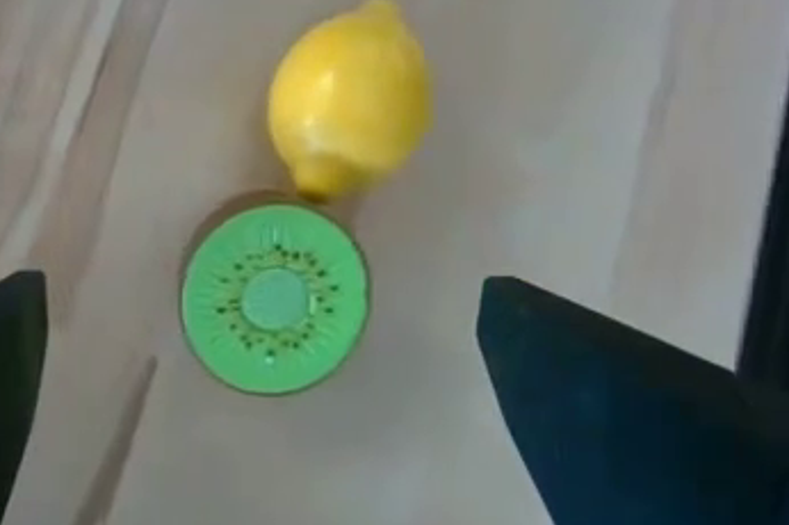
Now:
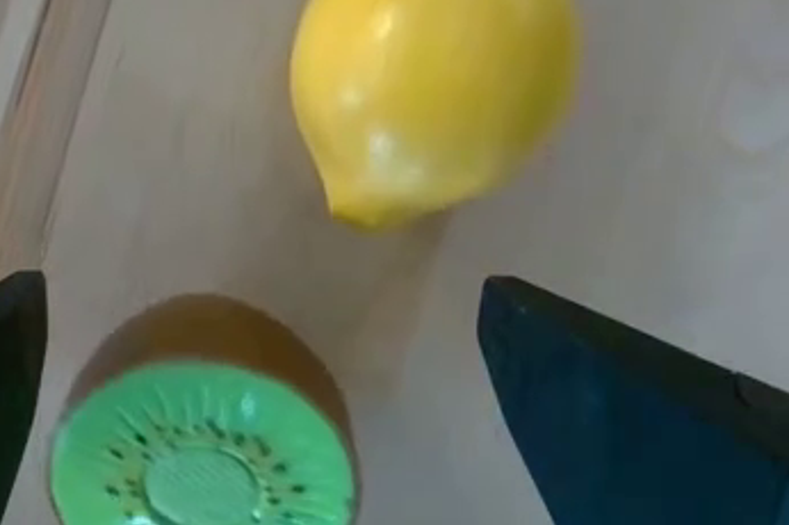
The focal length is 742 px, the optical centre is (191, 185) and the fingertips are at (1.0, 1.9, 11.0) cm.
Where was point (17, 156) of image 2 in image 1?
[79, 165]
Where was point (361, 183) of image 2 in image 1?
[315, 170]
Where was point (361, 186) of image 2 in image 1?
[315, 171]
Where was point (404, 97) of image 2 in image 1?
[339, 121]
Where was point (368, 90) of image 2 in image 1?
[319, 118]
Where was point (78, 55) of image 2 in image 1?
[122, 100]
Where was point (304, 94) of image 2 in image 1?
[278, 122]
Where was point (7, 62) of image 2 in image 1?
[74, 103]
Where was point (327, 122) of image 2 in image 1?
[292, 137]
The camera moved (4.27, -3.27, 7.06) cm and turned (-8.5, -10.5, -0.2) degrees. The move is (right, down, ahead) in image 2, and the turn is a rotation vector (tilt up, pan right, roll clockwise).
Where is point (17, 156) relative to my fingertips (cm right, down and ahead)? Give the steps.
Same point in image 1: (79, 165)
Lens distortion: small
With the camera's turn undone = (79, 165) rotated by (8.5, 10.5, 0.2) degrees = (216, 54)
Parallax in x = 216 − 17 = 199 px
Pixels from centre = 216 − 191 = 25 px
Depth = (focal length × move right − pixels from centre × move ahead) / parallax = (742 × 4.27 − 25 × 7.06) / 199 = (3168.34 − 176.5) / 199 = 2991.84 / 199 = 15.0 cm
Right of the camera = (x − centre x) × depth / focal length = (17 − 191) × 15.0 / 742 = -3.5 cm
Down from the camera = (y − centre y) × depth / focal length = (156 − 185) × 15.0 / 742 = -0.6 cm
From the fingertips = (right, down, depth) − fingertips = (-3.5, -0.6, 15.0) − (1.0, 1.9, 11.0) = (-4.5, -2.5, 4.0) cm
Between the fingers? no
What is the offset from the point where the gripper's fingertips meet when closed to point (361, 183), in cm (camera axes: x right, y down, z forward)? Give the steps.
Same point in image 1: (315, 170)
Lens distortion: small
With the camera's turn undone = (315, 170) rotated by (8.5, 10.5, 0.2) degrees = (464, 56)
Parallax in y = 56 − 183 = -127 px
Pixels from centre = 56 − 185 = -129 px
Depth = (focal length × move down − pixels from centre × move ahead) / parallax = (742 × (-3.27) − (-129) × 7.06) / (-127) = (-2426.34 − (-910.74)) / (-127) = -1515.6 / (-127) = 11.9 cm
Right of the camera = (x − centre x) × depth / focal length = (361 − 191) × 11.9 / 742 = 2.7 cm
Down from the camera = (y − centre y) × depth / focal length = (183 − 185) × 11.9 / 742 = 0.0 cm
From the fingertips = (right, down, depth) − fingertips = (2.7, 0.0, 11.9) − (1.0, 1.9, 11.0) = (1.7, -1.9, 0.9) cm
Between the fingers? no
